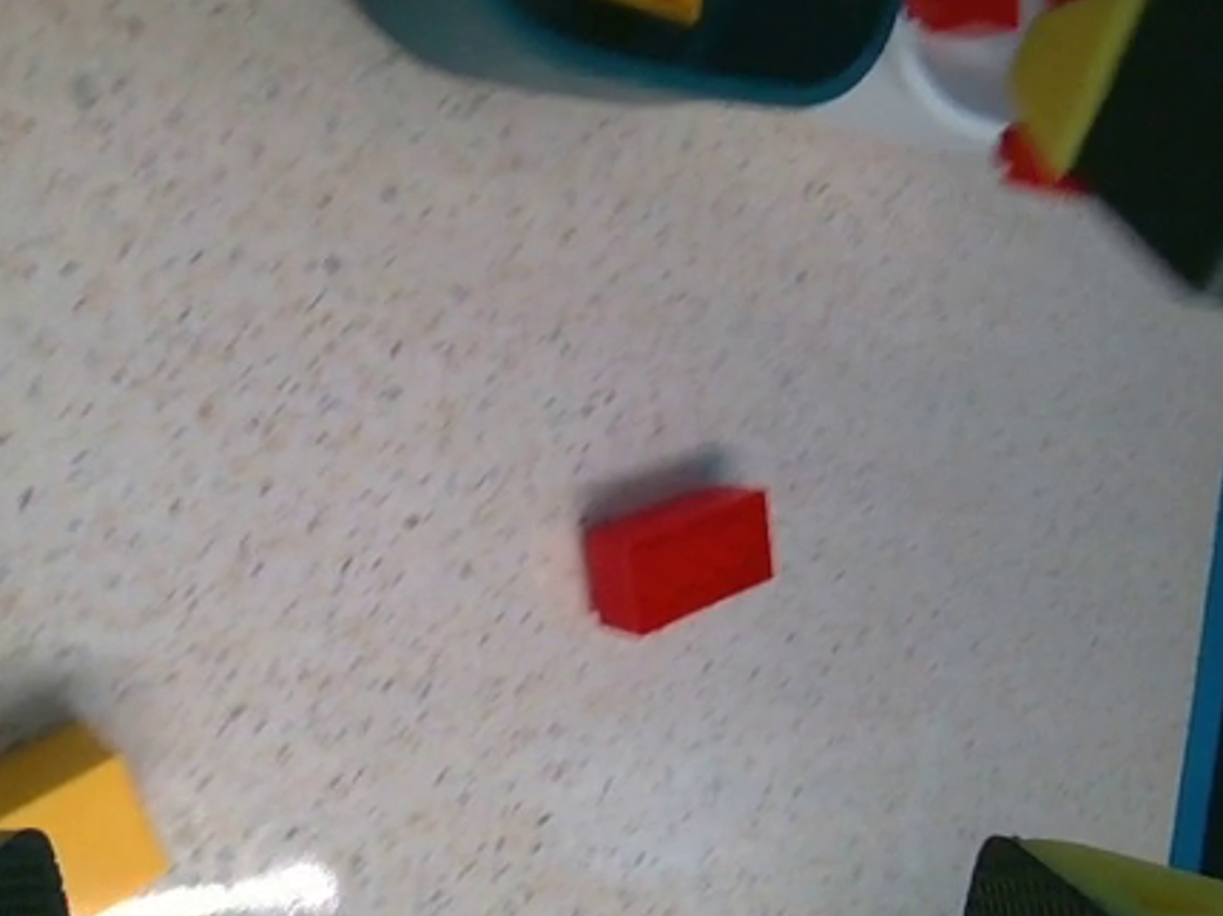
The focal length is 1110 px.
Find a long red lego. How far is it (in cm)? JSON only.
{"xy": [684, 556], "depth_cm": 34.6}
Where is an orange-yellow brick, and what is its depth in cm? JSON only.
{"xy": [63, 786], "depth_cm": 23.2}
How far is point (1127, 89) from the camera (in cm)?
19.4
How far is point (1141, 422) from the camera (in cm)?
56.7
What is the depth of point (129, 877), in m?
0.241
